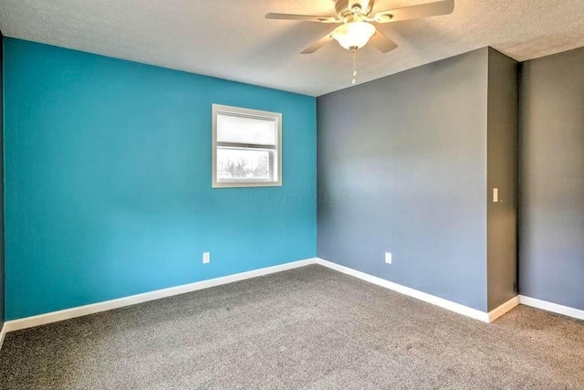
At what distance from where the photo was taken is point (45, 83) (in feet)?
8.78

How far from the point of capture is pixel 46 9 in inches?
83.3

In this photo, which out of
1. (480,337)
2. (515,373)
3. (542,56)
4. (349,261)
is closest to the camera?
(515,373)

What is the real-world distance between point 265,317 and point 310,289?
86 cm

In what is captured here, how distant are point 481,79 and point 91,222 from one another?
12.4 feet

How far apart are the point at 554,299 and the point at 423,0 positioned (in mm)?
2937

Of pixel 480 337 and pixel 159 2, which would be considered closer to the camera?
pixel 159 2

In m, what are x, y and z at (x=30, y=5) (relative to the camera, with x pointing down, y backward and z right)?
(-1.26, -2.06, -1.74)

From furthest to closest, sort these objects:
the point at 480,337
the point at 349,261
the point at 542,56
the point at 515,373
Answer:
the point at 349,261, the point at 542,56, the point at 480,337, the point at 515,373

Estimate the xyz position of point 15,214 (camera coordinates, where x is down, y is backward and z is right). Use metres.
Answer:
(0.16, -2.59, -2.31)

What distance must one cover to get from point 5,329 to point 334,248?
346cm

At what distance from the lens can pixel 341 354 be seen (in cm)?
223

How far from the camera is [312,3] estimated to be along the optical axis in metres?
2.01

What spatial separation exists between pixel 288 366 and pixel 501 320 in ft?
6.62

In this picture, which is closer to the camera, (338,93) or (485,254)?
(485,254)

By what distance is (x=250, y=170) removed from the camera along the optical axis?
4.09 meters

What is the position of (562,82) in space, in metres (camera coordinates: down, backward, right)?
(-1.02, -2.83, 2.47)

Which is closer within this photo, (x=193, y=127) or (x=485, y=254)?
(x=485, y=254)

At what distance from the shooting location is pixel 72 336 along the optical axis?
2490mm

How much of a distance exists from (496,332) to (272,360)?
185 cm

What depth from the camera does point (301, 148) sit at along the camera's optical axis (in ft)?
14.6

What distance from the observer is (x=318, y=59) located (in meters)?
3.02

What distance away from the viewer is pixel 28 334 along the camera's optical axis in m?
2.52
